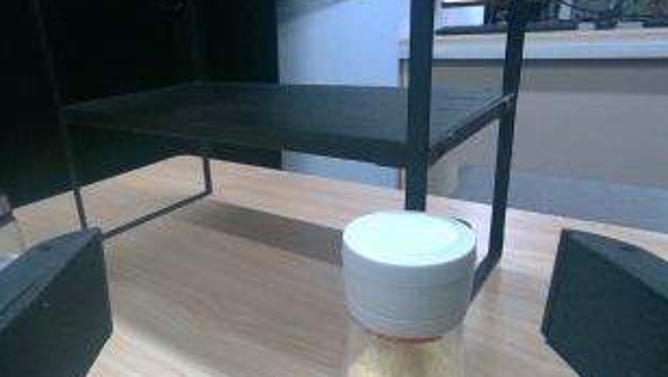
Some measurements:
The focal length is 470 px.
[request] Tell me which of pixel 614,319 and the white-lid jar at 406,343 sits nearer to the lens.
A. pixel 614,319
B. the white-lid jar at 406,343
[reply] A. pixel 614,319
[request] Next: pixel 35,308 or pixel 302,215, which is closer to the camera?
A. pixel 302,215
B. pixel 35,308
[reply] B. pixel 35,308
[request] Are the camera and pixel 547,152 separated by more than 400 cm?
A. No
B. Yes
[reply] A. No
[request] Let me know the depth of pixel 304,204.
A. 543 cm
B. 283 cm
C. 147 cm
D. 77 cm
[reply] D. 77 cm
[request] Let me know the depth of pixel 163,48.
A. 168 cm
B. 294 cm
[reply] A. 168 cm
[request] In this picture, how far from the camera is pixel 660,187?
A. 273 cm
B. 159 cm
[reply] B. 159 cm
